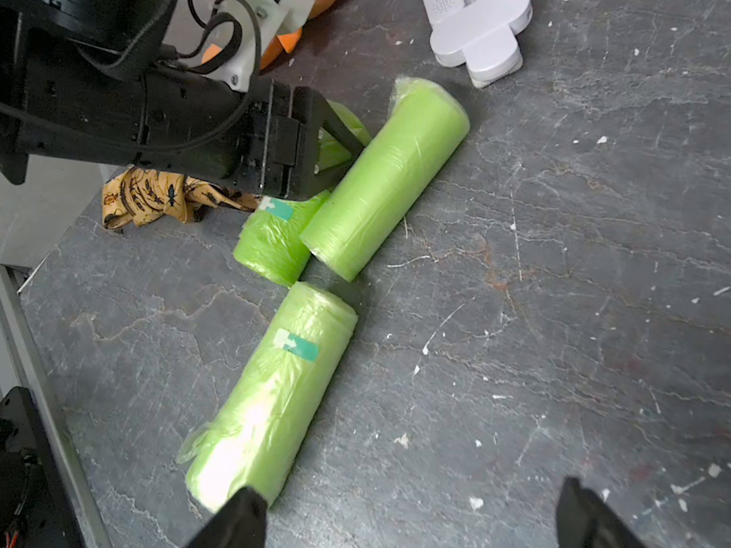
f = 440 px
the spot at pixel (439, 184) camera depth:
0.320 m
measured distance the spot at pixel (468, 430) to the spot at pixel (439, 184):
0.161 m
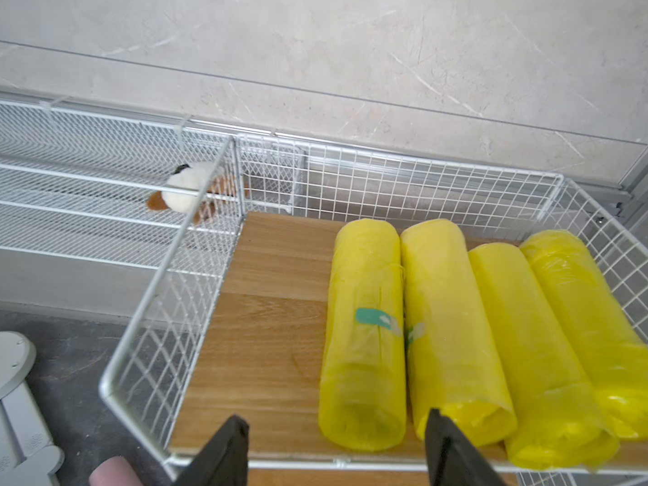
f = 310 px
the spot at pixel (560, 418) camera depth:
0.133 m
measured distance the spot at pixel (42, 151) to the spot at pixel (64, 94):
0.078 m
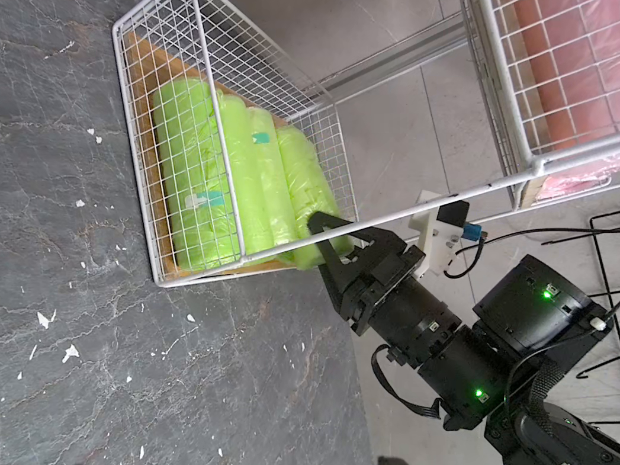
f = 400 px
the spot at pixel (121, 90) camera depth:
0.301 m
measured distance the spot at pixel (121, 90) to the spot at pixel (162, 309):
0.165 m
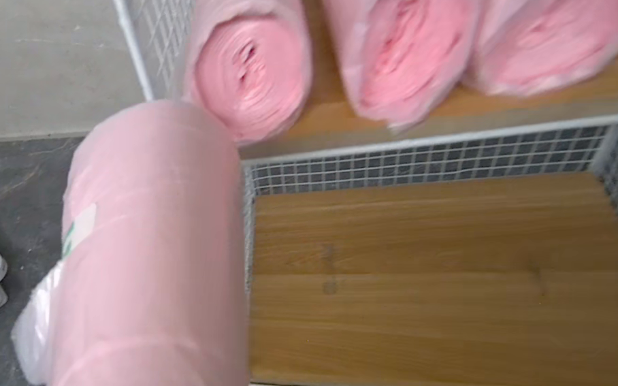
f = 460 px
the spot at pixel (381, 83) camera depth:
0.200 m
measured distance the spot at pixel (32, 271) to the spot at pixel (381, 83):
0.443 m
